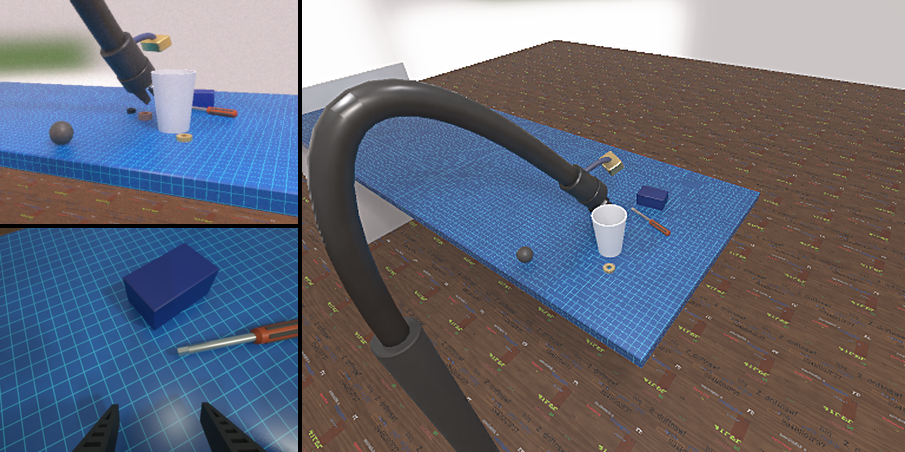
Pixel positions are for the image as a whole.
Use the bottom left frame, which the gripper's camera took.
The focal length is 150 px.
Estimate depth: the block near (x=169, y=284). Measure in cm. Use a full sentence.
The camera sees the block near (x=169, y=284) at a depth of 13.6 cm.

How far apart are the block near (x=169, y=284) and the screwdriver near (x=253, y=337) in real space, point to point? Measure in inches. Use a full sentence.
The screwdriver near (x=253, y=337) lies at a distance from the block near (x=169, y=284) of about 3.6 in.

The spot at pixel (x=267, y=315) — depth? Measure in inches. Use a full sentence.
From where the picture was taken, the spot at pixel (x=267, y=315) is about 6.4 in away.

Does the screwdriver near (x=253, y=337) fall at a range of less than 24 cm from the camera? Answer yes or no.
yes

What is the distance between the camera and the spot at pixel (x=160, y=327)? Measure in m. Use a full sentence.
From the lens, the spot at pixel (x=160, y=327) is about 0.161 m away.

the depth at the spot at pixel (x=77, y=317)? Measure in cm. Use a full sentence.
The spot at pixel (x=77, y=317) is at a depth of 16.9 cm.

